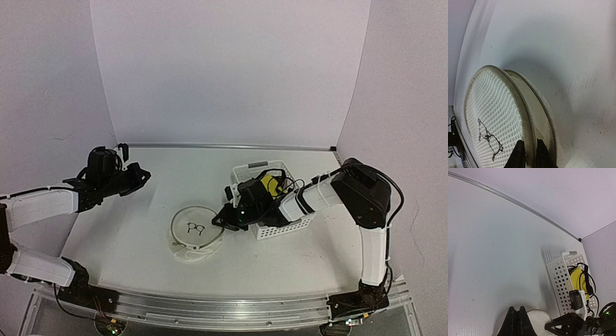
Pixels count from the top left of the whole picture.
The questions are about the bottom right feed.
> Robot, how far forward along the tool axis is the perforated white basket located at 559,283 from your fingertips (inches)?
Around 9.0in forward.
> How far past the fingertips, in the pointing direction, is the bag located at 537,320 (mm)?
Approximately 102mm.
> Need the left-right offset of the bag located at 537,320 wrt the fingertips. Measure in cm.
Something like 4.9cm to the right.
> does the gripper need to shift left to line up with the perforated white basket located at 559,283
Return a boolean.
False
